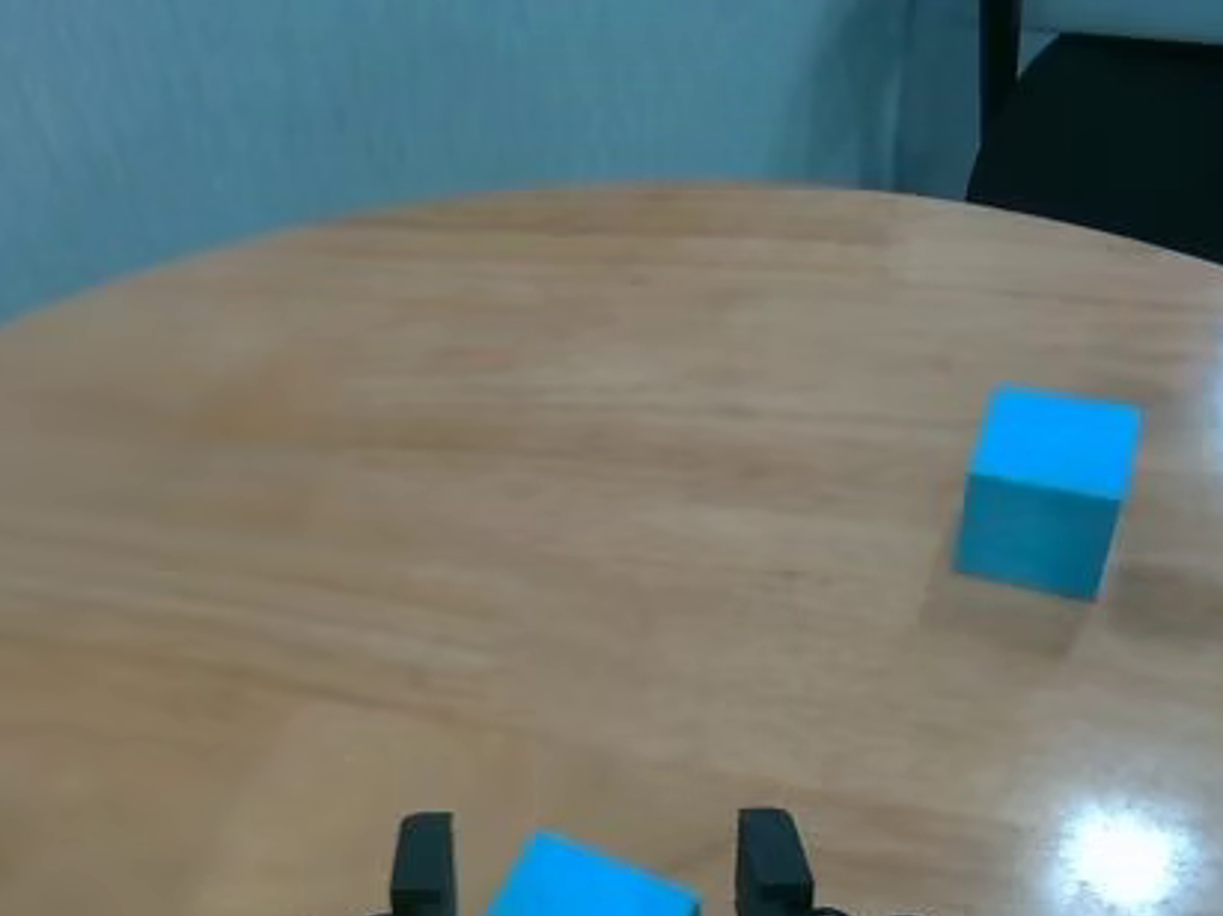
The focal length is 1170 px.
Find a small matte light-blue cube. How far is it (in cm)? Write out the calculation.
Location: (1048, 486)
Opposite edges: (1024, 583), (1070, 395)
Span in the image = √((1070 − 1024)² + (583 − 395)²) = 194 px
Actual span ≈ 4.1 cm
Distance from the camera = focal length × actual span ÷ span in the image = 1170 × 4.1 ÷ 194 = 24.7 cm
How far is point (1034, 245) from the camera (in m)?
0.344
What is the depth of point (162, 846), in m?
0.241
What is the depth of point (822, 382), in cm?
31.5
